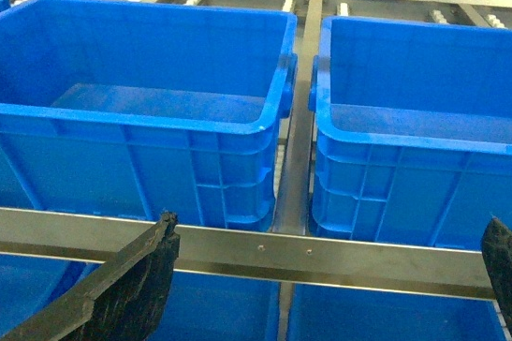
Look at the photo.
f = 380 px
Q1. how far forward along the approach axis is the metal rack at (282, 254) relative to the finger tips
(in centimetres) Digits only.
A1. 24.8

Q2. Please report the left/right offset of the metal rack at (282, 254) from the gripper. (in centimetres) Digits only. Count right as positive.
A2. -2.6

Q3. in gripper-cam coordinates, is the metal rack at (282, 254) an up move or a down move?
A3. down

